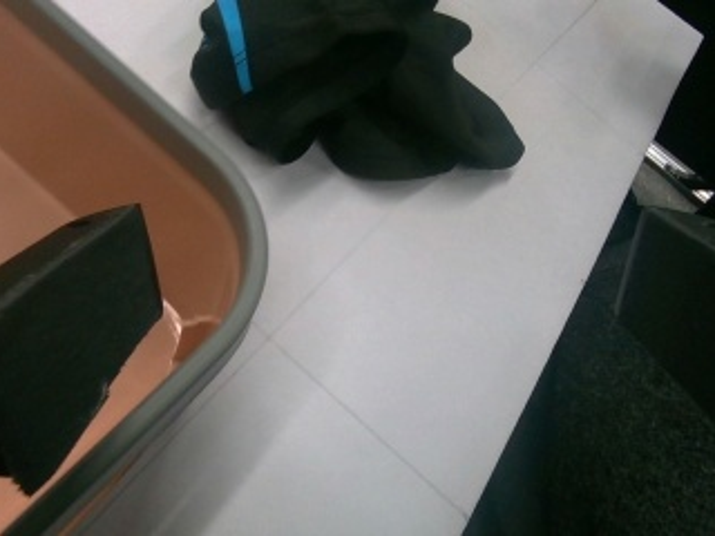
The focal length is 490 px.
Depth to the spot at (385, 166), please. I need it in inches. Digits only. 9.5
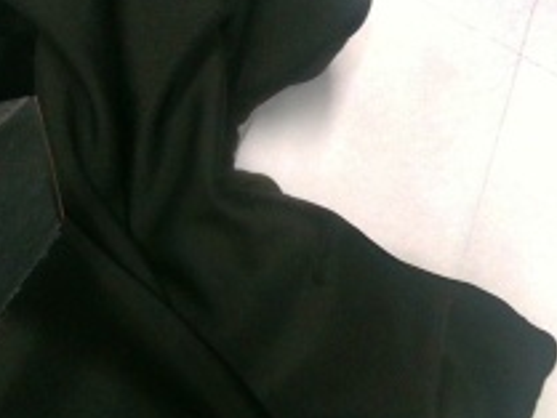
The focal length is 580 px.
Depth to the spot at (361, 262), please. I need it in inches. Digits only. 5.7
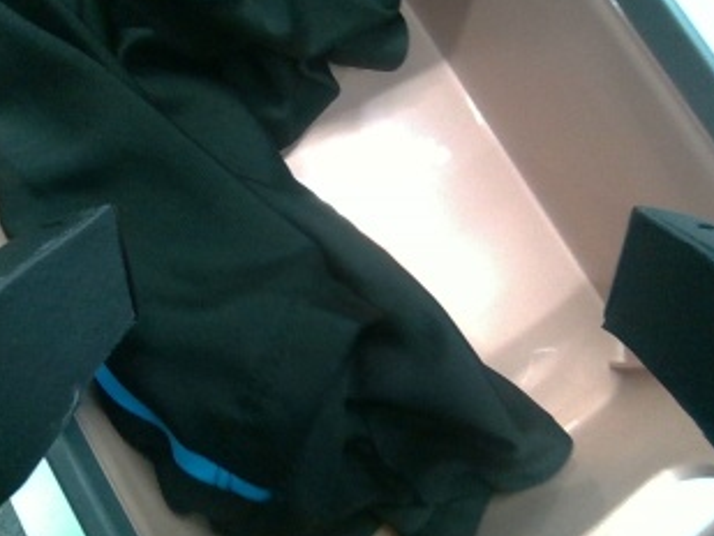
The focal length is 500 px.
Depth to the spot at (370, 252), please. I need it in inches. Digits only. 6.1
